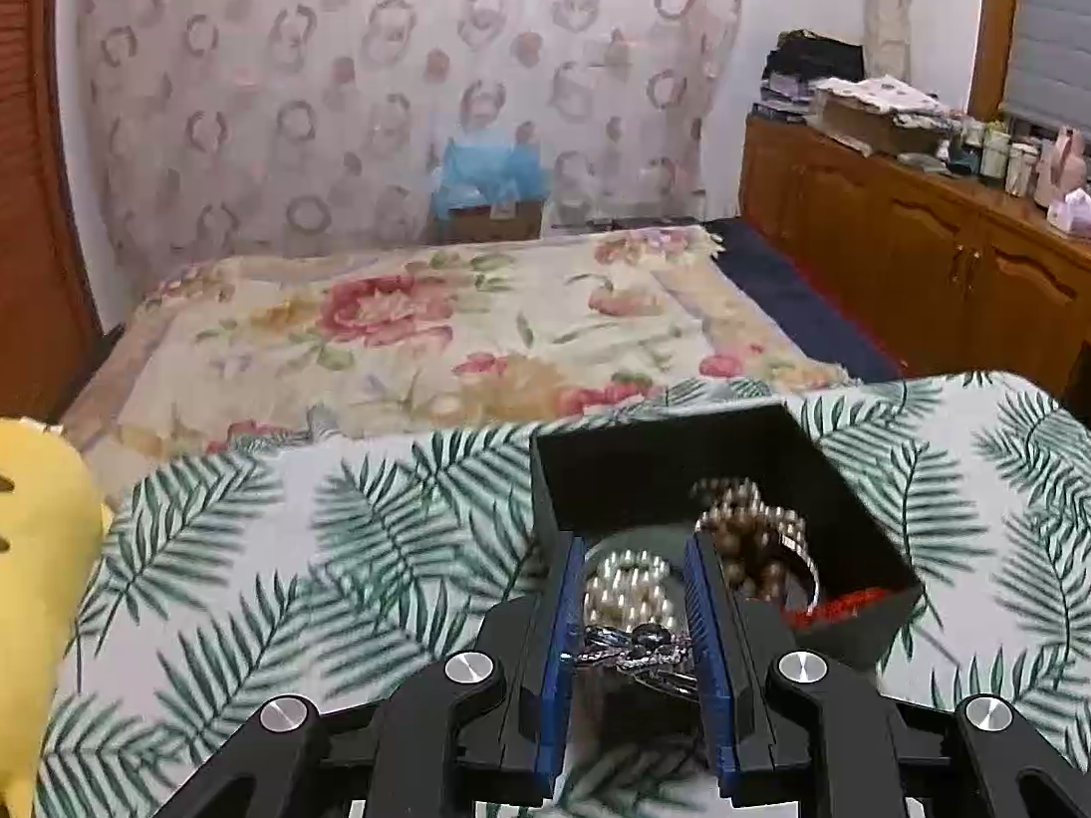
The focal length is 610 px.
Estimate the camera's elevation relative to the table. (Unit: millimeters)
Approx. 225 mm
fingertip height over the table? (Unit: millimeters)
Approx. 123 mm
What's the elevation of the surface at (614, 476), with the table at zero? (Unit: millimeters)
Approx. 31 mm
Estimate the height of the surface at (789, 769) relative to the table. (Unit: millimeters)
Approx. 152 mm
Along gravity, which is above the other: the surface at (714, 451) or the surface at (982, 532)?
The surface at (714, 451)
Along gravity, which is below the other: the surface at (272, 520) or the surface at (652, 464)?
The surface at (272, 520)
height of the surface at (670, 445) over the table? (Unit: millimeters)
Approx. 43 mm
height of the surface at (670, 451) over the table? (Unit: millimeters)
Approx. 39 mm
